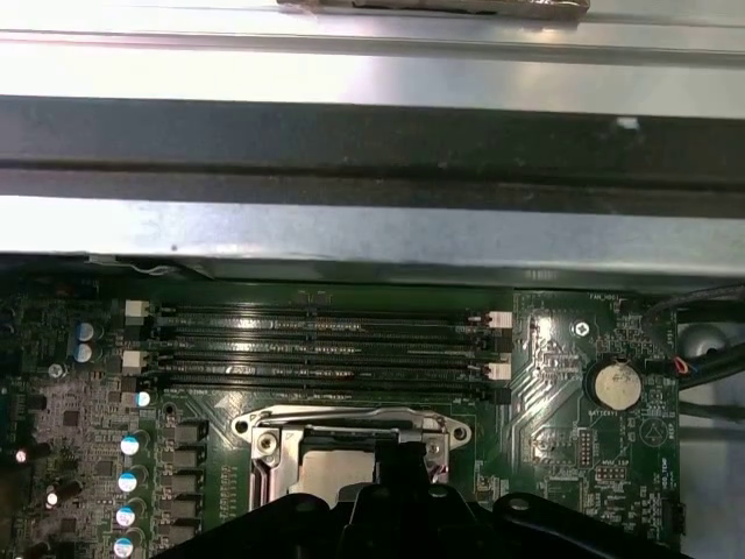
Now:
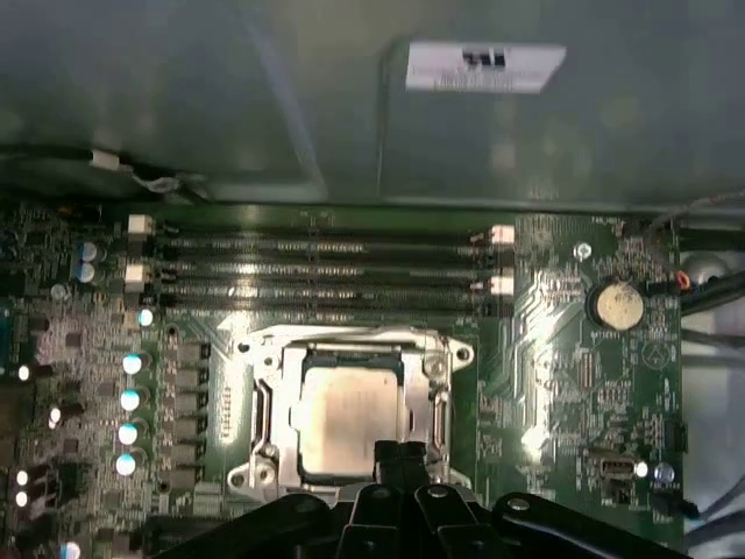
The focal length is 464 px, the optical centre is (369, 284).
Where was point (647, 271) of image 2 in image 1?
[645, 348]
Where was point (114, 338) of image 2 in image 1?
[112, 416]
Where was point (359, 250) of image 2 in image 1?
[356, 329]
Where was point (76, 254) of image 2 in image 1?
[73, 332]
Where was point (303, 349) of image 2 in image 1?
[300, 430]
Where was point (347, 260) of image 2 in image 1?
[344, 338]
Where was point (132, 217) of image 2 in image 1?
[129, 302]
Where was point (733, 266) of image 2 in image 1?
[732, 337]
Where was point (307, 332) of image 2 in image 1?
[305, 412]
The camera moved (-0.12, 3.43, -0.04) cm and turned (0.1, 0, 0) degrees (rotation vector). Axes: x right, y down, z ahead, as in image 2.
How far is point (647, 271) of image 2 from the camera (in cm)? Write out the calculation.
Same point in image 1: (645, 348)
Lens distortion: small
Corrected for the turn = (645, 348) rotated by (-0.1, 0, 0) degrees = (645, 349)
Disparity in y = 349 - 271 = 78 px
Pixels from centre = 349 - 284 = 65 px
Depth = (focal length * move down - pixels from centre * move ahead) / disparity = (464 * 3.43 - 65 * (-0.04)) / 78 = (1591.52 - (-2.6)) / 78 = 1594.12 / 78 = 20.4 cm
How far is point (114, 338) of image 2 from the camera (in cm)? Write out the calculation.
Same point in image 1: (112, 416)
Lens distortion: small
Corrected for the turn = (112, 416) rotated by (-0.1, 0, 0) degrees = (112, 417)
Disparity in y = 417 - 338 = 79 px
Pixels from centre = 417 - 284 = 133 px
Depth = (focal length * move down - pixels from centre * move ahead) / disparity = (464 * 3.43 - 133 * (-0.04)) / 79 = (1591.52 - (-5.32)) / 79 = 1596.84 / 79 = 20.2 cm
